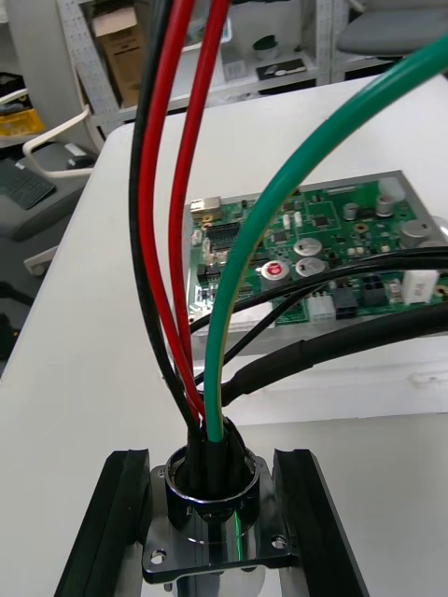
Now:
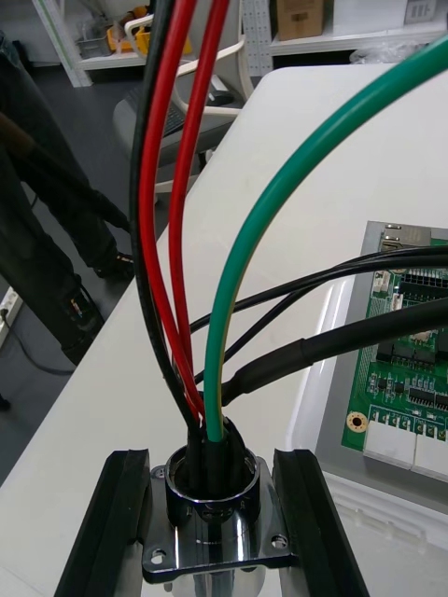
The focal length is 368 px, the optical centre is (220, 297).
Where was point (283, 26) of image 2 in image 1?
[126, 95]
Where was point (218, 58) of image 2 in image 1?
[69, 126]
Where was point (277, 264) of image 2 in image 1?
hidden
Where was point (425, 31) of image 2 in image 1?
[243, 84]
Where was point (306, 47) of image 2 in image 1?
hidden
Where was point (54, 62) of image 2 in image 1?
out of view
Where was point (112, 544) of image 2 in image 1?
on the gripper
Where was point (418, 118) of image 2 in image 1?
[236, 143]
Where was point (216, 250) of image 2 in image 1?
[96, 276]
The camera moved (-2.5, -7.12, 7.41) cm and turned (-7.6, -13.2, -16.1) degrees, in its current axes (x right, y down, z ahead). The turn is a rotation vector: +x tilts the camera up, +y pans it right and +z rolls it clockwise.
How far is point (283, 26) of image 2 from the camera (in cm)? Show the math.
Same point in image 1: (126, 95)
Lens distortion: too large to triangulate
Estimated depth: about 207.9 cm
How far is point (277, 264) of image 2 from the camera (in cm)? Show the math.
Same point in image 1: hidden, so can't triangulate
Estimated depth: about 42.8 cm
